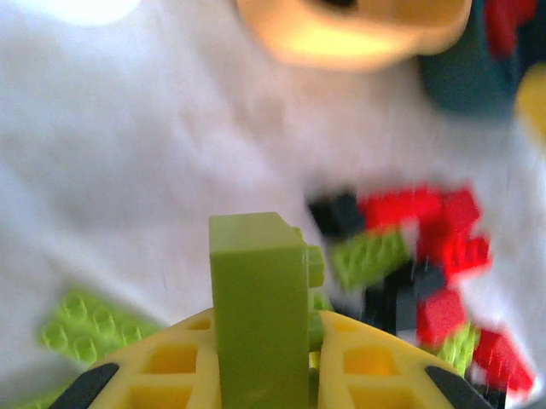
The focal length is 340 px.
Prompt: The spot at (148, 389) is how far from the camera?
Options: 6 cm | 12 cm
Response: 6 cm

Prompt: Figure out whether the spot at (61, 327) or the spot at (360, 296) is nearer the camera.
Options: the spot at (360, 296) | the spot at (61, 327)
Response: the spot at (61, 327)

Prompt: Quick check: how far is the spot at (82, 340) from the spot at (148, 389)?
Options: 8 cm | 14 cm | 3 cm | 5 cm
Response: 14 cm

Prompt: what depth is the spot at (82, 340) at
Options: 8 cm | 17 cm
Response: 17 cm

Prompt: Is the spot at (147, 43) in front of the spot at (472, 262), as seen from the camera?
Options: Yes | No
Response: Yes

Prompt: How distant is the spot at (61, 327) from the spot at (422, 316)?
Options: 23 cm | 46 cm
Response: 23 cm

